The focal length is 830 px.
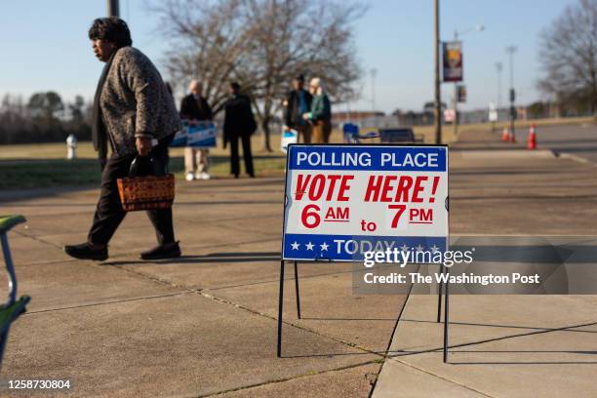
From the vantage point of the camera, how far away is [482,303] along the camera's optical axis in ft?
17.7

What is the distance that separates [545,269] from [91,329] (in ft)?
11.1

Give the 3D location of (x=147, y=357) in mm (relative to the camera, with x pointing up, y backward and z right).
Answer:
(-818, -4270, -778)

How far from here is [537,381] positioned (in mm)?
3809

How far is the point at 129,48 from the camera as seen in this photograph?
22.4ft

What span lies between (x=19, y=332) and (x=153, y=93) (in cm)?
259

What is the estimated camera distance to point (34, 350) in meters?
4.42

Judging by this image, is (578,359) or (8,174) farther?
(8,174)

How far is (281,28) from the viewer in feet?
115

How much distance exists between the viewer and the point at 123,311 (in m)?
5.28

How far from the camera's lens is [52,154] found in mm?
39062

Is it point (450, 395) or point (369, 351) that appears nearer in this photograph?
point (450, 395)

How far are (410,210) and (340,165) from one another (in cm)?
45

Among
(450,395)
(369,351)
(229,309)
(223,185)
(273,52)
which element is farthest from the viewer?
(273,52)

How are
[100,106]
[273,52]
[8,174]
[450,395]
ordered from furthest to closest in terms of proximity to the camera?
[273,52], [8,174], [100,106], [450,395]

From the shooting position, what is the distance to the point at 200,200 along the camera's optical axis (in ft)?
40.6

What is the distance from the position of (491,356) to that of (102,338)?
6.96 feet

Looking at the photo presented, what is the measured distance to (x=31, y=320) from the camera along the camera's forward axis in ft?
16.6

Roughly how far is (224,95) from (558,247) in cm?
2957

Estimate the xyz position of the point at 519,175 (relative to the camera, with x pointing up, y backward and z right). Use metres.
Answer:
(0.47, -16.44, 4.39)

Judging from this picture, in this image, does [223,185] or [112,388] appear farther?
[223,185]

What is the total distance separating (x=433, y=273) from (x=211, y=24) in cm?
2966

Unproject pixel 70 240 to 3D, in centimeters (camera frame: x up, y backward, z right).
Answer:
(-42, -835, -230)
